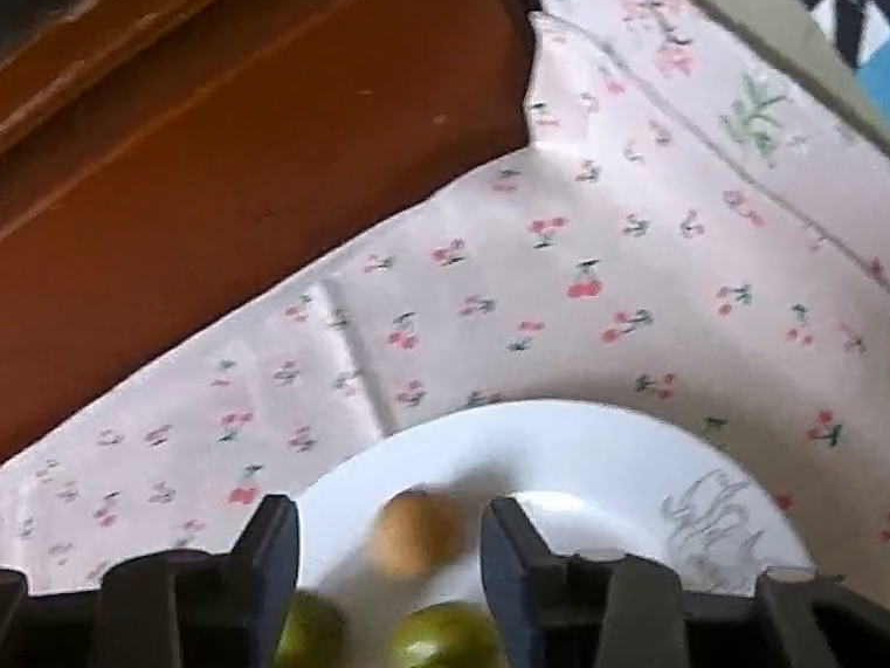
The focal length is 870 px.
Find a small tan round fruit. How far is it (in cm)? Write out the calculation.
Position in the image: (415, 537)
Endpoints: (390, 499), (436, 569)
Size in pixels = √((436 − 390)² + (569 − 499)²) = 84 px
Actual size ≈ 2.6 cm
Distance from the camera = focal length × actual size ÷ size in pixels = 870 × 2.6 ÷ 84 = 26.9 cm
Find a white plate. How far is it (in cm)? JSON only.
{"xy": [604, 479], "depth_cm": 24.7}
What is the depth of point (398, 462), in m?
0.288
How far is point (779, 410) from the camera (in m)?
0.244
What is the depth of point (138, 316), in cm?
40.2
